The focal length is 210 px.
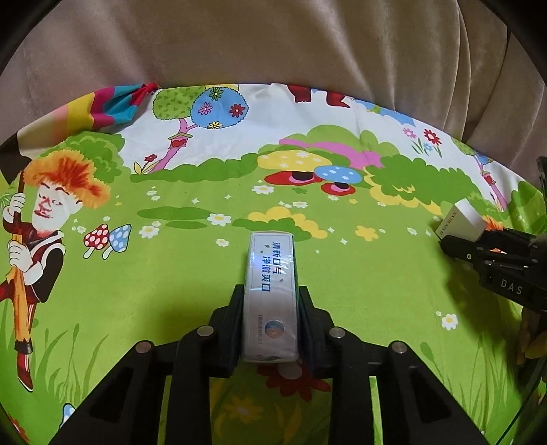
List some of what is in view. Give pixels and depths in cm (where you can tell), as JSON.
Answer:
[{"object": "slim box", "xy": [270, 267], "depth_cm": 10.7}, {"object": "beige sofa cushion", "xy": [274, 41]}, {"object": "bright cartoon-print cloth", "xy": [154, 274], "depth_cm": 13.5}]

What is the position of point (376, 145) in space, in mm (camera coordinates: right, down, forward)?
(166, -140, 274)

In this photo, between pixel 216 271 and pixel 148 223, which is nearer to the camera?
pixel 216 271

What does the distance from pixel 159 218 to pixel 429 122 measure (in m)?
0.48

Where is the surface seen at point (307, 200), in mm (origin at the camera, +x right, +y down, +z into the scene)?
(35, -33, 192)

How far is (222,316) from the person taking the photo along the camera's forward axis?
8.9cm

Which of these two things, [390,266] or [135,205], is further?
[135,205]

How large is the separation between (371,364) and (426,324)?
0.09 metres

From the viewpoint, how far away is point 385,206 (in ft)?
0.63

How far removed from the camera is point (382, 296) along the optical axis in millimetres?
129

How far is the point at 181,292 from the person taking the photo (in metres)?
0.13

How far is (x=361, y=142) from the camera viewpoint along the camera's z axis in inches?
10.89

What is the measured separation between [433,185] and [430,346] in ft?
0.77

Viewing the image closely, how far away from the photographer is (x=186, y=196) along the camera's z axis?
19.2 cm

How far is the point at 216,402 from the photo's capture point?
0.08 meters

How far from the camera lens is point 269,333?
0.283 feet

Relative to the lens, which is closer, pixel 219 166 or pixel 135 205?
pixel 135 205

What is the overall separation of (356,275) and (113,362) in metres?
0.18
